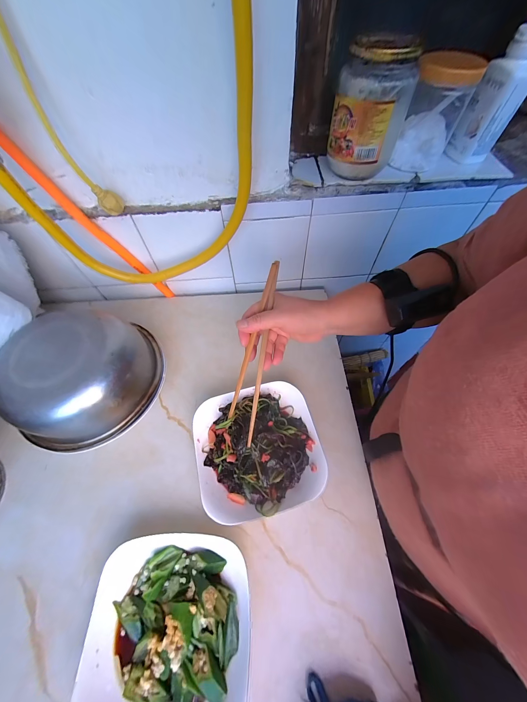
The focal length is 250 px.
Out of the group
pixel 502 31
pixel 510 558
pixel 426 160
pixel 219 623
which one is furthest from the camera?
pixel 502 31

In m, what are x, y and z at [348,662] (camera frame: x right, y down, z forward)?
(0.097, 0.358, 0.285)

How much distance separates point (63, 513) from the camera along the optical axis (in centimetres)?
35.9

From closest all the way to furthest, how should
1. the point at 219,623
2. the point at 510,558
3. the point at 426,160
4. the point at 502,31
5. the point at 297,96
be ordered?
the point at 510,558 < the point at 219,623 < the point at 297,96 < the point at 426,160 < the point at 502,31

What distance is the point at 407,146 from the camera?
40.0cm

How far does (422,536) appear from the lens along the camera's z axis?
0.261 metres

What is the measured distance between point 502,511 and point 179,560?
13.69 inches

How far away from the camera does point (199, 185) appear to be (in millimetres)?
388

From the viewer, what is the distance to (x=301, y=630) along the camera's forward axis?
296mm

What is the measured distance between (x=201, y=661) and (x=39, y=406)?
1.122 ft

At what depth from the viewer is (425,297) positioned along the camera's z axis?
0.893ft

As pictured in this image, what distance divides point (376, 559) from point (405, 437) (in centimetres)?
20.6

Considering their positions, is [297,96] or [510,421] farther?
[297,96]

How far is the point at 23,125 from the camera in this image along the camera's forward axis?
0.318 m

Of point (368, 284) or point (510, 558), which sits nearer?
point (510, 558)

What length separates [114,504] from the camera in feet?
1.183

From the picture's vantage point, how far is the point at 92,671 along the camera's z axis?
0.267 m

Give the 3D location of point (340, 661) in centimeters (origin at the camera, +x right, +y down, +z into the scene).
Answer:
(8.8, 35.7, 28.5)

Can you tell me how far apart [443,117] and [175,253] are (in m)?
0.468

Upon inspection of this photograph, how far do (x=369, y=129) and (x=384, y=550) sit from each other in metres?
0.549

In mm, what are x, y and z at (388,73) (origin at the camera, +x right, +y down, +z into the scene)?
(141, -313, 279)

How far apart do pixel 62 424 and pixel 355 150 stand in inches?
21.03
